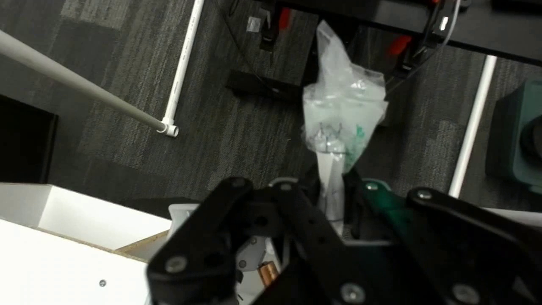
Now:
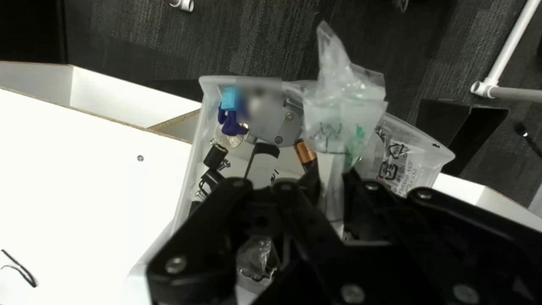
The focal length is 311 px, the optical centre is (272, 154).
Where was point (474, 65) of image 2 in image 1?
[434, 185]
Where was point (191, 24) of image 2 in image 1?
[174, 147]
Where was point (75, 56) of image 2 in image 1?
[55, 177]
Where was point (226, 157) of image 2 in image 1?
hidden
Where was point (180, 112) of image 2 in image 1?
[153, 232]
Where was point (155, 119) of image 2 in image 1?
[126, 239]
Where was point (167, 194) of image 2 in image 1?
out of view
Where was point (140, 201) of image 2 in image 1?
out of view
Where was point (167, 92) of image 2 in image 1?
[142, 211]
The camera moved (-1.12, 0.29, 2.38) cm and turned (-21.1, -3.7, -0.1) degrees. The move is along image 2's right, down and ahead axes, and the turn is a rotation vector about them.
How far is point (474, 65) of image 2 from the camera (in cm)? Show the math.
In image 1: (434, 185)
Lens distortion: small
Corrected for the turn = (434, 185) rotated by (21.1, 3.7, 0.1) degrees = (467, 68)
Parallax in x = 467 - 474 = -7 px, too small to triangulate
Depth by eye ≈ 107.0 cm
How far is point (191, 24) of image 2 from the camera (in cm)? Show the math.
In image 1: (174, 147)
Lens distortion: small
Corrected for the turn = (174, 147) rotated by (21.1, 3.7, 0.1) degrees = (189, 27)
Parallax in y = 27 - 24 = 3 px, too small to triangulate
Depth by eye ≈ 108.9 cm
